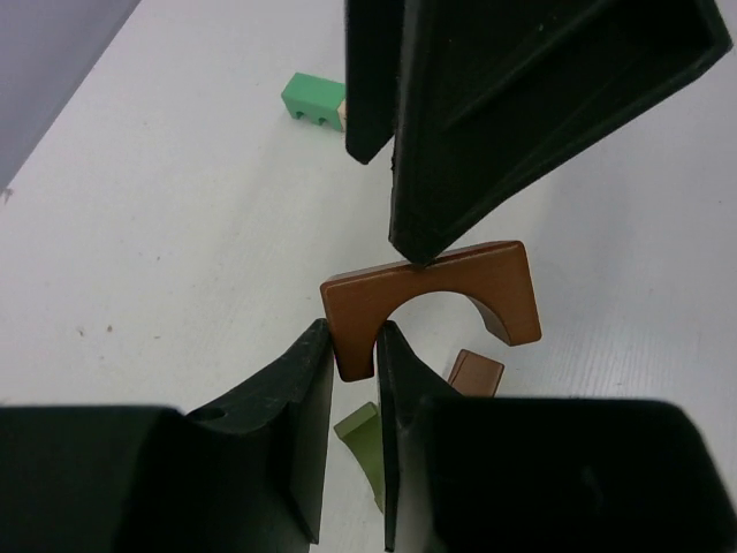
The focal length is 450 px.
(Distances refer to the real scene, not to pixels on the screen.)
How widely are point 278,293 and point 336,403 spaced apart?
4.05 inches

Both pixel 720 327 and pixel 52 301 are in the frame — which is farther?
pixel 52 301

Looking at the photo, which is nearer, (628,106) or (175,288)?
(628,106)

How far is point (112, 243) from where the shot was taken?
410 millimetres

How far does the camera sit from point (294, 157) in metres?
0.420

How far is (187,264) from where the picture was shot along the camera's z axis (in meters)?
0.388

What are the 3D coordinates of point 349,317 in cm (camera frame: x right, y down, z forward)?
(-0.8, 1.1, 13.5)

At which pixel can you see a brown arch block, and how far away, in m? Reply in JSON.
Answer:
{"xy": [462, 288], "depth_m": 0.137}

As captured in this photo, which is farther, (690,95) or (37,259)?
(37,259)

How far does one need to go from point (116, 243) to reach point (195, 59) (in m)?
0.231

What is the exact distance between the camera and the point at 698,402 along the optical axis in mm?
284

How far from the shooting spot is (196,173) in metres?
0.427

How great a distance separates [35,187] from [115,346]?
220 millimetres

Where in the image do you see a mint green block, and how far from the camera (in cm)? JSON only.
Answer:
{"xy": [313, 98], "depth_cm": 39.9}

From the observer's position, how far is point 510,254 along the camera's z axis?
0.138 metres

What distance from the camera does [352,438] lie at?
0.292 m

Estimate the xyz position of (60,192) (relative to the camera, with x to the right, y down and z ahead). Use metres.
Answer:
(-0.317, -0.087, 0.445)

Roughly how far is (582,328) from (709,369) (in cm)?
8.1

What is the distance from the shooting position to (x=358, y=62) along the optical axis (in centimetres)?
15.6
